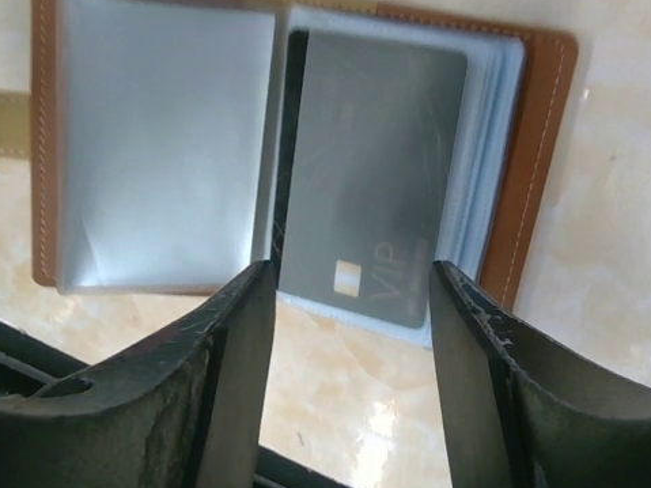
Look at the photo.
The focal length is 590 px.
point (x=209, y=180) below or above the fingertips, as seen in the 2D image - above
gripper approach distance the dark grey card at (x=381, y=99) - 5.0 centimeters
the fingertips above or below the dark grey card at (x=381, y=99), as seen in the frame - below
